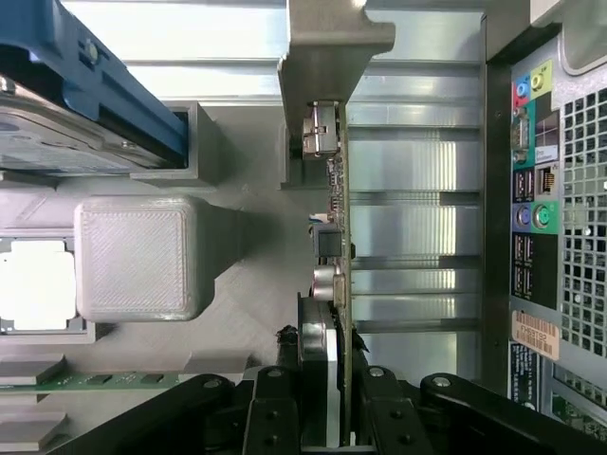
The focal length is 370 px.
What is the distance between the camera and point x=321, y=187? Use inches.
8.6in
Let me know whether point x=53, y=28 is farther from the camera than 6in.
No
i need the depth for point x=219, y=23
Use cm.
22.3cm
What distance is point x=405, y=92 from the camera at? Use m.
0.228m
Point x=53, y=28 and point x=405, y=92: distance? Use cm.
19.4cm
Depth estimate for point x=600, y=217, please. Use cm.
15.3cm
